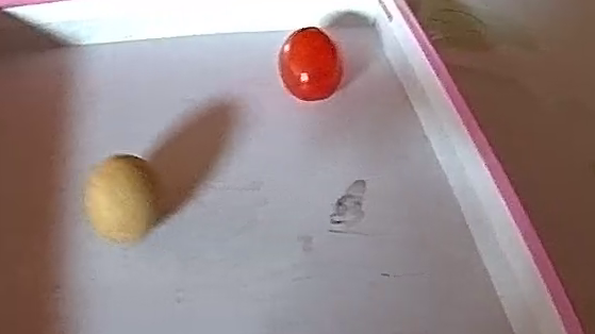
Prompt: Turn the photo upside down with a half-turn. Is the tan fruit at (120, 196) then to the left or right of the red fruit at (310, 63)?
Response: Right.

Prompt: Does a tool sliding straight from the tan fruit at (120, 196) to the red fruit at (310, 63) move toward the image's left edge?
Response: No.

